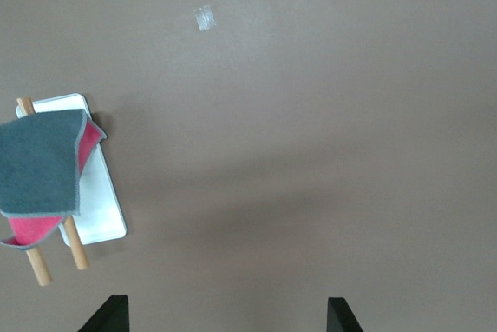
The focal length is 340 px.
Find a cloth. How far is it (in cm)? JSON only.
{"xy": [35, 155], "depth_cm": 41.8}
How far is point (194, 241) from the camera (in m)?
0.574
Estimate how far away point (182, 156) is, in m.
0.538
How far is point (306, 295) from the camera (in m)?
0.604
